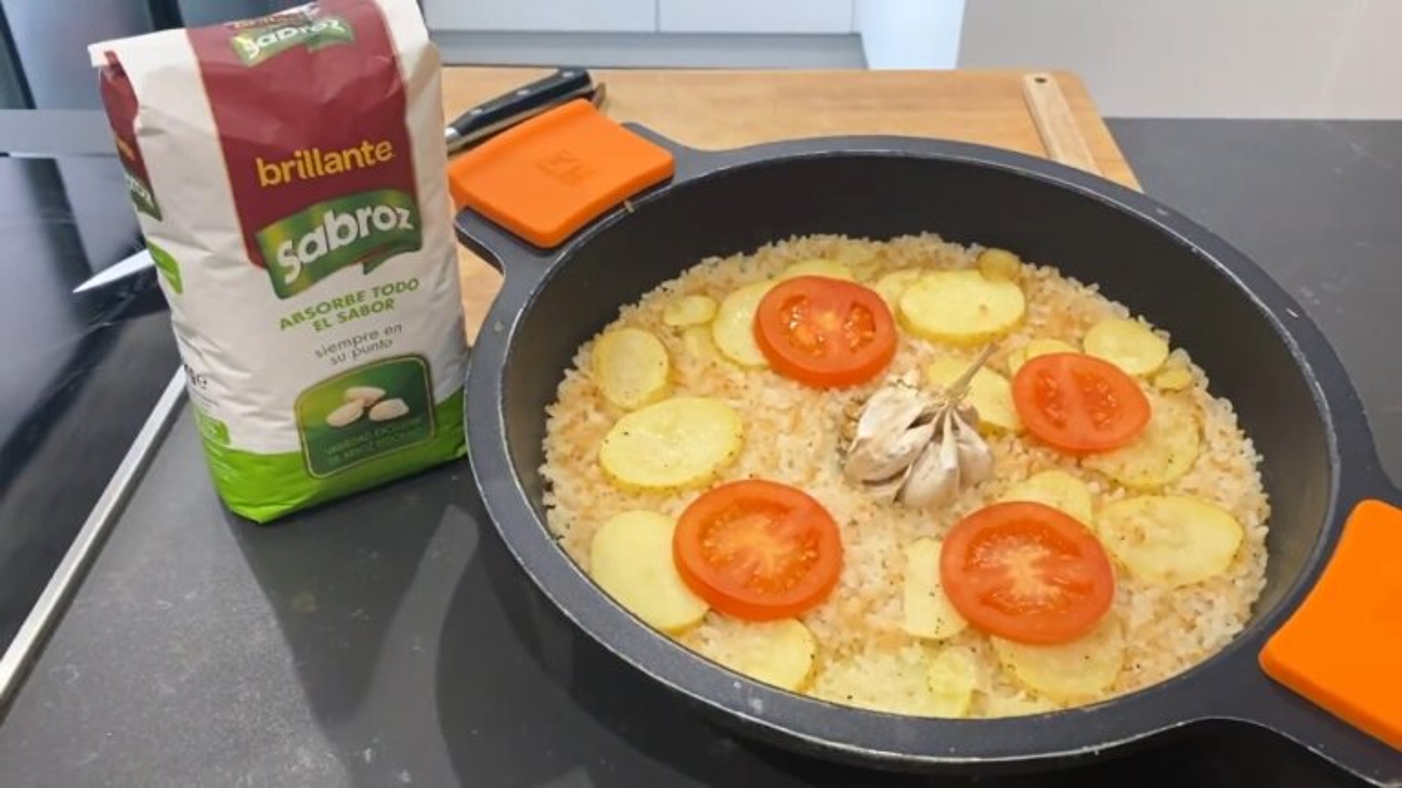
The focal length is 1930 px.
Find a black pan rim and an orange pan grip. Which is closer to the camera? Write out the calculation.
Black pan rim: pixel (878, 728), depth ≈ 58.8 cm
Orange pan grip: pixel (555, 172), depth ≈ 77.9 cm
Depths: 58.8 < 77.9
Closer: black pan rim
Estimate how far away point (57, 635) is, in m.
0.704
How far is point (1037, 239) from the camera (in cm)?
84.2
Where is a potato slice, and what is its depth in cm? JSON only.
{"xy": [672, 444], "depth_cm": 76.5}
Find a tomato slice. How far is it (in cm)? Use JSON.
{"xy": [1026, 573], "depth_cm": 70.4}
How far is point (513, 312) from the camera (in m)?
0.716
